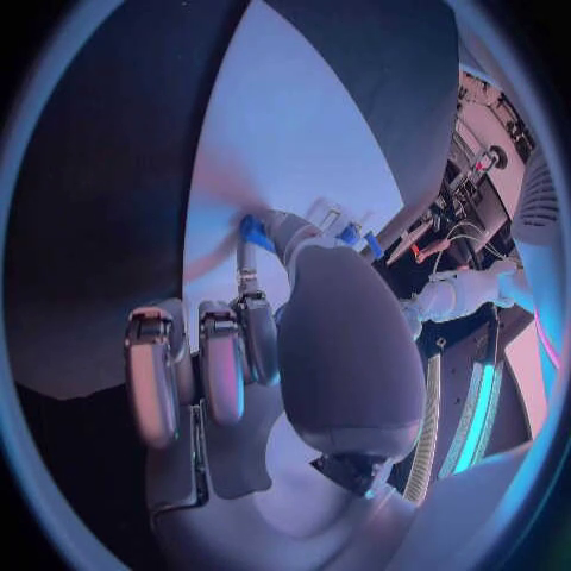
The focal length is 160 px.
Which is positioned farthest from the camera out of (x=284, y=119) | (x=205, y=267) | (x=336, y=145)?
(x=205, y=267)

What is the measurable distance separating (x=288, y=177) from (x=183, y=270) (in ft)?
0.32

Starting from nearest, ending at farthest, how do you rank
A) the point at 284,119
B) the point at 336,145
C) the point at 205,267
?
the point at 284,119
the point at 336,145
the point at 205,267

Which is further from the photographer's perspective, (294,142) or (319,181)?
(319,181)

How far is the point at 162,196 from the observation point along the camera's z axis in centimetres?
6.9

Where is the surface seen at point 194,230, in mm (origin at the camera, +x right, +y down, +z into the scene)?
(-57, -28, 93)

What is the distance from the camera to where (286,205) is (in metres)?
0.12

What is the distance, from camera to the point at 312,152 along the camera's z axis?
9.4 cm

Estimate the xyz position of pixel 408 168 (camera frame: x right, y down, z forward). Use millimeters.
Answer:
(186, -136, 169)

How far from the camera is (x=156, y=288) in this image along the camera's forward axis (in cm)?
11.4

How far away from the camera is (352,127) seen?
0.09 m

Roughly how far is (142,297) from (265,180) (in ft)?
0.43

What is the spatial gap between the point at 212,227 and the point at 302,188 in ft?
0.23

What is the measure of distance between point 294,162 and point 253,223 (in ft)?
0.14

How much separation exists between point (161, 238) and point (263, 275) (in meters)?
0.12

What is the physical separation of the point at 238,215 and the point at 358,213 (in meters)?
0.17

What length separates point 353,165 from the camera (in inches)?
4.78

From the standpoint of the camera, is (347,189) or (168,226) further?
(347,189)

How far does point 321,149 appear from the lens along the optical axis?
0.311 feet

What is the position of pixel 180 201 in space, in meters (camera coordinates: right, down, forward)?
(-0.059, -0.039, 0.078)

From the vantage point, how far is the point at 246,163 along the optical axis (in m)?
0.08

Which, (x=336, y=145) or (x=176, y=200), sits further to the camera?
(x=336, y=145)

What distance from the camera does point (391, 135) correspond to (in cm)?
10.7
